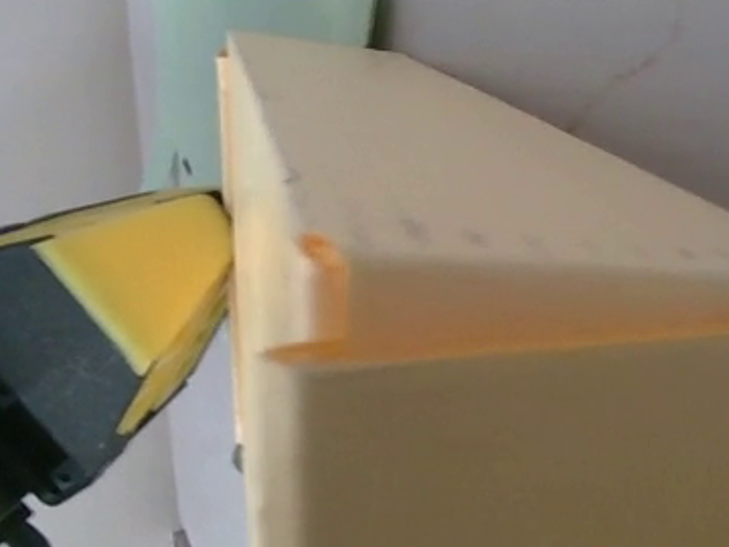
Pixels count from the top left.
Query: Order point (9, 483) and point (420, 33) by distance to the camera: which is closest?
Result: point (420, 33)
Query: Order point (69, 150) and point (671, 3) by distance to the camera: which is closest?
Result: point (671, 3)
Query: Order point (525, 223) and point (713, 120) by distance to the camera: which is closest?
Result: point (525, 223)
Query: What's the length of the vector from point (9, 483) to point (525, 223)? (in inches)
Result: 7.5
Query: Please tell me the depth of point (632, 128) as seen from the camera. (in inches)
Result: 4.6
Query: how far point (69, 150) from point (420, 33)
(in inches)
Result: 22.0
